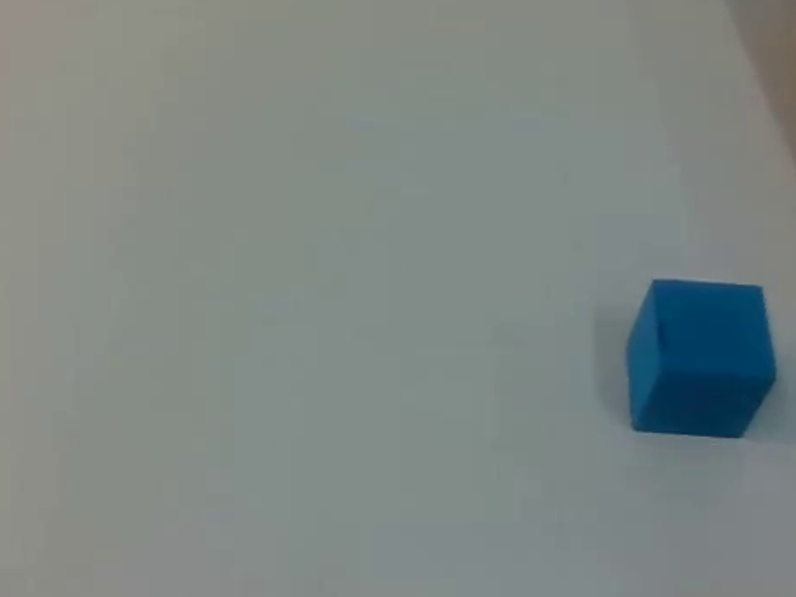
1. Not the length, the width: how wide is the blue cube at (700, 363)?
About 6.9 cm
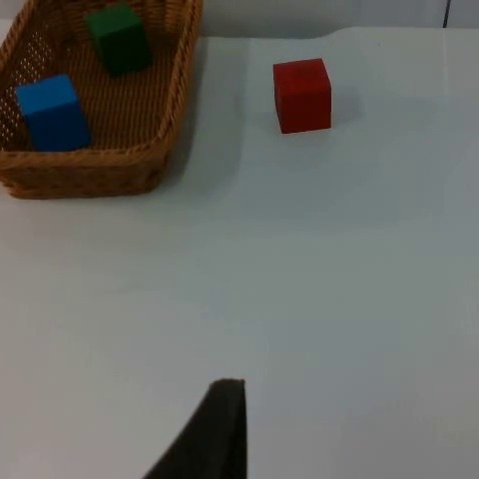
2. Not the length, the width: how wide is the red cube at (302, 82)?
About 5.2 cm
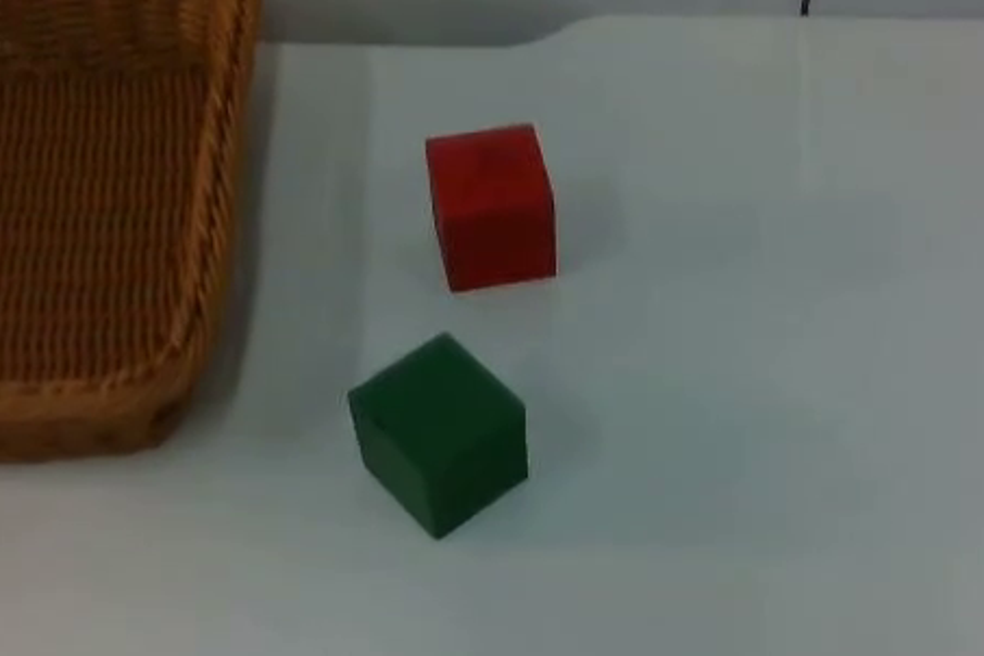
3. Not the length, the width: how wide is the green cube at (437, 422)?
About 6.6 cm
